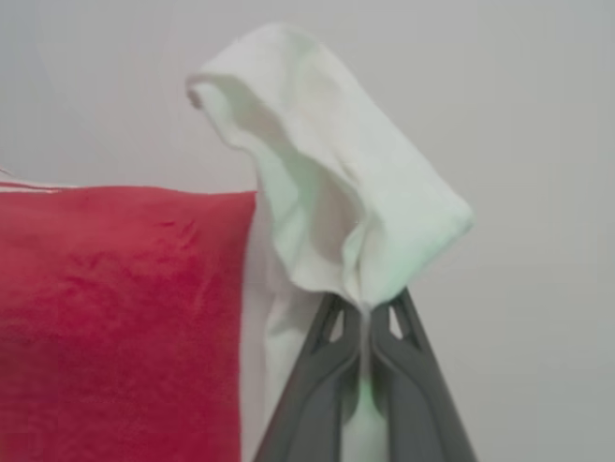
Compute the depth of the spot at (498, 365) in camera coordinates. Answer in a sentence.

The spot at (498, 365) is at a depth of 0.369 metres.

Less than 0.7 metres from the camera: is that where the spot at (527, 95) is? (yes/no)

Yes.

